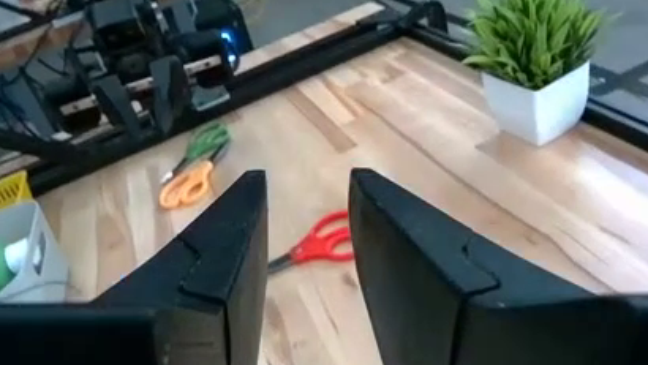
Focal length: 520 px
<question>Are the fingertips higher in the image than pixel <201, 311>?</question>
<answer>yes</answer>
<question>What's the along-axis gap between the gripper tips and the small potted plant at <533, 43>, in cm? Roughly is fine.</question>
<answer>34 cm</answer>
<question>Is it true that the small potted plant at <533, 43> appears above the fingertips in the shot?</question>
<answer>yes</answer>
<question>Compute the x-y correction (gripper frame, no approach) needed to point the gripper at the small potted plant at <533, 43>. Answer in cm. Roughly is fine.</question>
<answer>right: 22 cm, down: 4 cm</answer>
